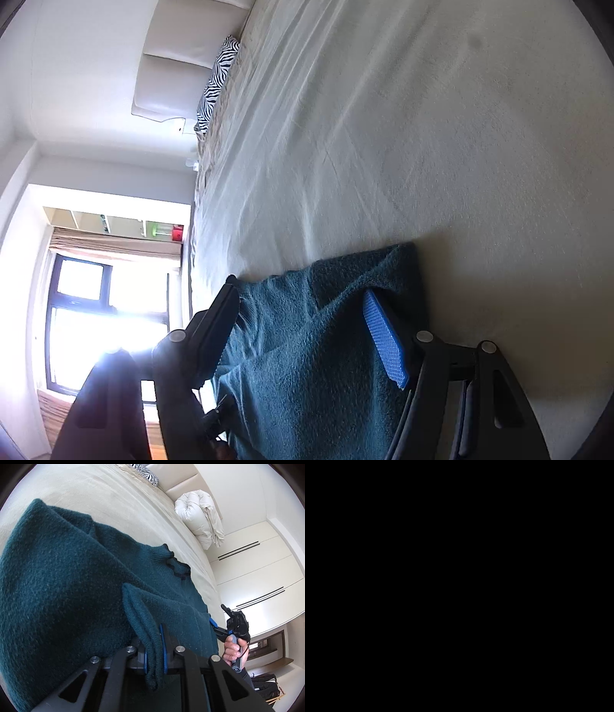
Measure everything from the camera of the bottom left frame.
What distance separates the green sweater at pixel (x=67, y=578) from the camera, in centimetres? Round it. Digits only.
6
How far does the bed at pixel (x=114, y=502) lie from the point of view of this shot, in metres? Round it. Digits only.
0.16
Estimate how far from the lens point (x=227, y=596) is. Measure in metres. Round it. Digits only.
1.54
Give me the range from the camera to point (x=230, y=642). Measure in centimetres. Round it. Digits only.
32
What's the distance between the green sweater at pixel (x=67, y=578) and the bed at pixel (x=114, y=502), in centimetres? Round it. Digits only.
19
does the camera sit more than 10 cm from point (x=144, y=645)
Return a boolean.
false
